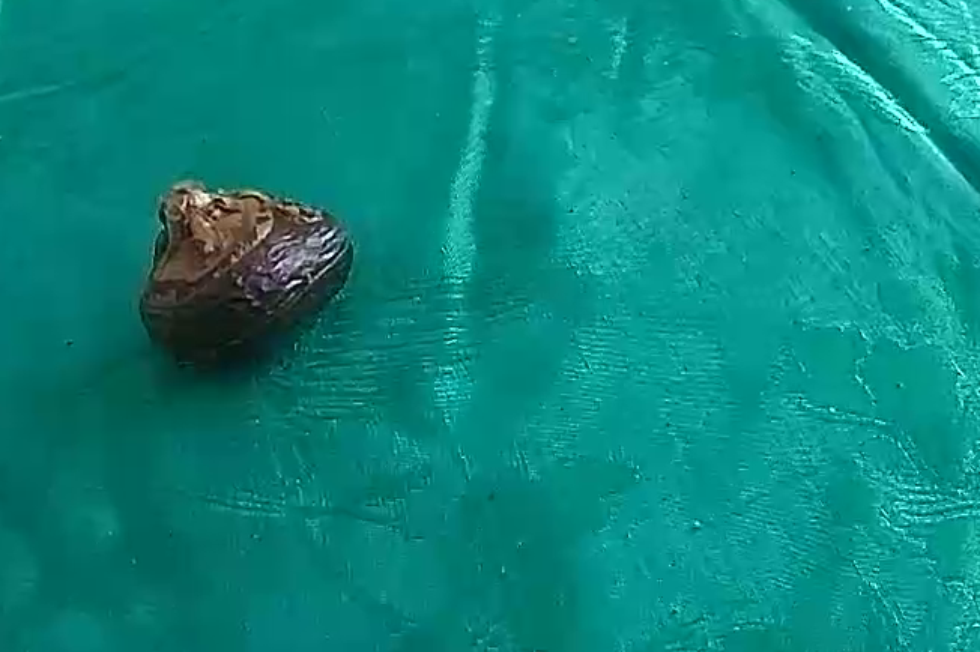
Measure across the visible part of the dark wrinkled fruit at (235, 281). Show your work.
Actual span ≈ 3.5 cm
Edge pixels: (150, 263), (328, 301)
Span in the image = √((328 - 150)² + (301 - 263)²) = 182 px
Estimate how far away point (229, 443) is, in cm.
16.9
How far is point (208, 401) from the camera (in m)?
0.177
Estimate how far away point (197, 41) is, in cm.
27.7
